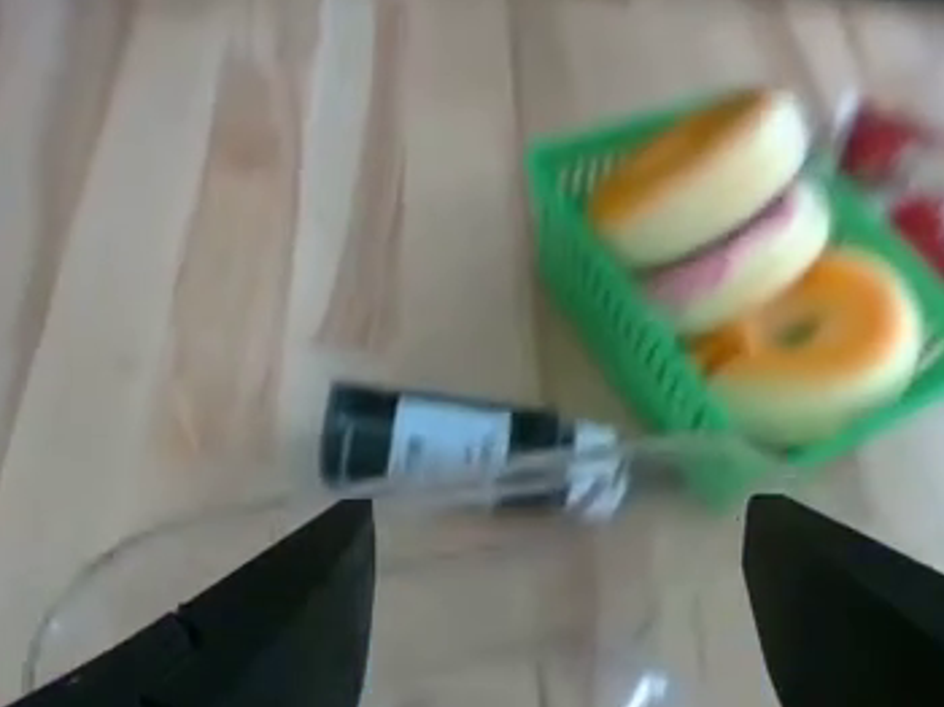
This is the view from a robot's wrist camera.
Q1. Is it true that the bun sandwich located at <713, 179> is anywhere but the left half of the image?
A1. Yes.

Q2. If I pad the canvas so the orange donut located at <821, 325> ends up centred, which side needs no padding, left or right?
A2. Left.

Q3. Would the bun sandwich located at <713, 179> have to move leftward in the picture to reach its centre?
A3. Yes.

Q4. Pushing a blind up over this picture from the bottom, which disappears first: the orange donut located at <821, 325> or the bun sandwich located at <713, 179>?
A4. The orange donut.

